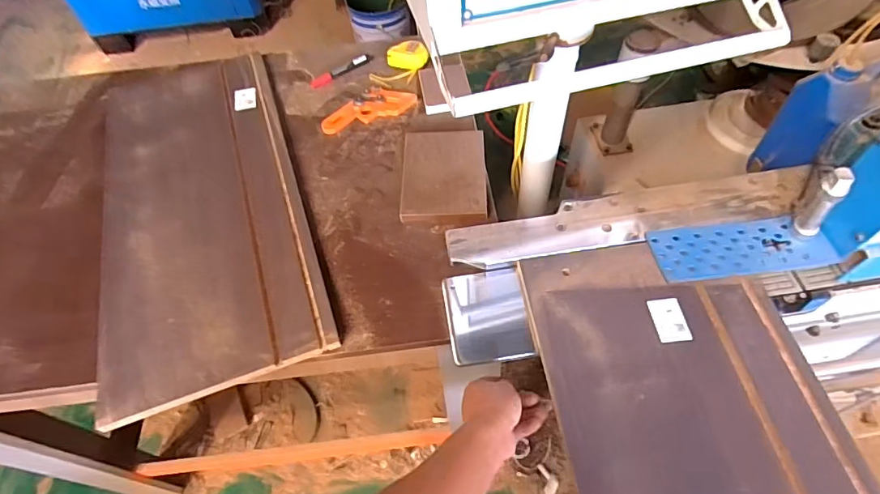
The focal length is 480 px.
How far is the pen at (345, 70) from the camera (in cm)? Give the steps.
Edges: (311, 86), (371, 55)
True size across the line of sight ≈ 14.3 cm
Apparent size = √((371 - 311)² + (86 - 55)²) = 68 px
Distance = focal length × true size / apparent size = 480 × 14.3 / 68 = 100.9 cm
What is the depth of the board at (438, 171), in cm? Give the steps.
Edges: (443, 131), (443, 225)
True size across the line of sight ≈ 16.1 cm
Apparent size = 225 - 131 = 94 px
Distance = focal length × true size / apparent size = 480 × 16.1 / 94 = 82.2 cm
